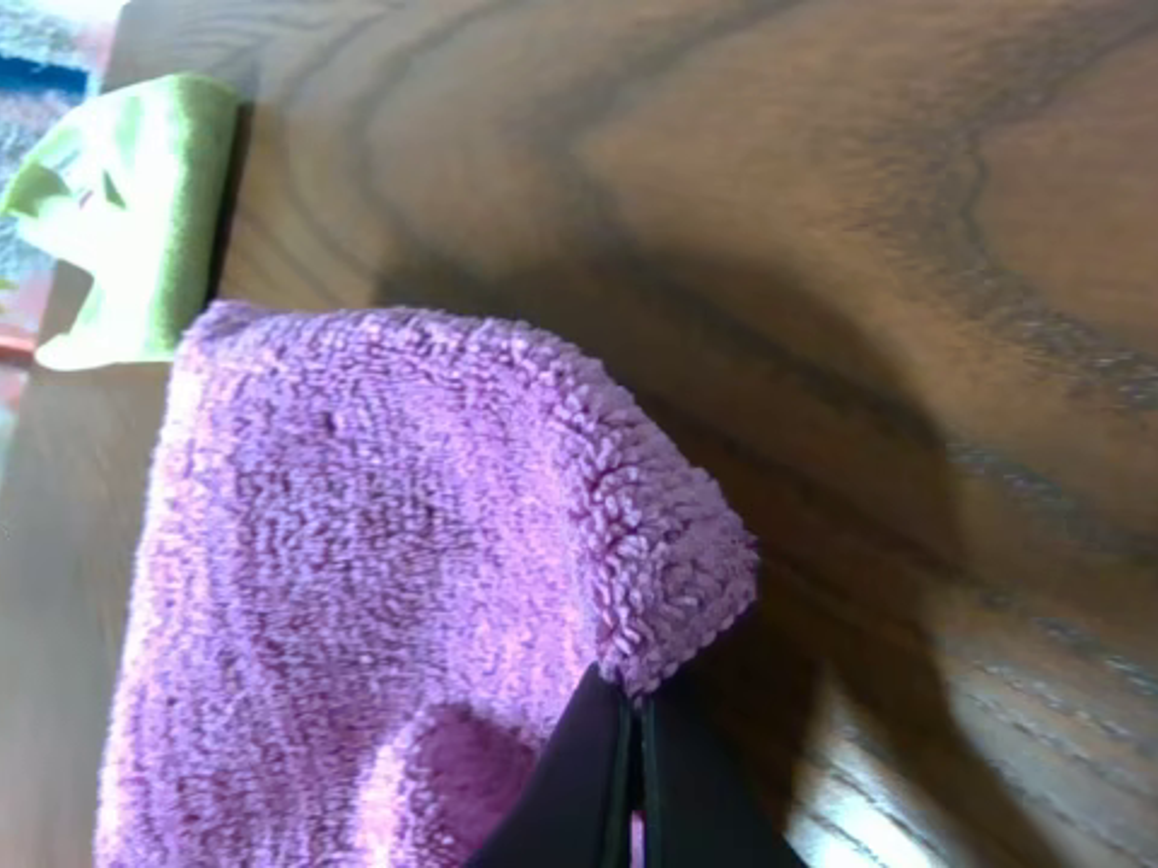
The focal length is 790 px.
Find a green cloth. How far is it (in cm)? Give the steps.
Position in the image: (114, 194)
Edge pixels: (82, 368), (130, 88)
Apparent span = sqrt((130 - 82)^2 + (368 - 88)^2) = 284 px
Real span: about 13.4 cm
Depth = focal length * real span / apparent span = 790 * 13.4 / 284 = 37.3 cm
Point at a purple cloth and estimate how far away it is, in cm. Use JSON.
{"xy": [324, 541], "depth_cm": 14.9}
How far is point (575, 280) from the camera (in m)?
0.16
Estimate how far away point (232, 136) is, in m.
0.35
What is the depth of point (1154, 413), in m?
0.08
